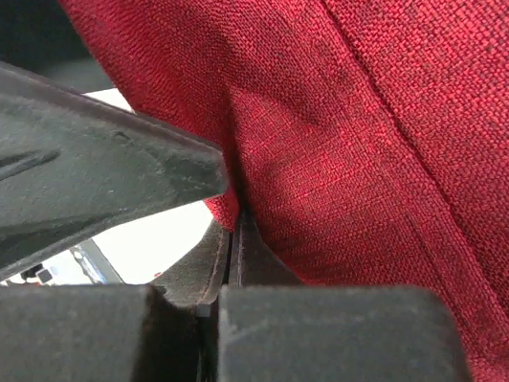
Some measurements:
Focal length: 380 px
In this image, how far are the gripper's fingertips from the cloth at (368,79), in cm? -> Roughly 8.4 cm.
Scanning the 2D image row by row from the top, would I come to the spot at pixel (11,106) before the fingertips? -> Yes.
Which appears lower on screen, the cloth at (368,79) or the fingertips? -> The fingertips.
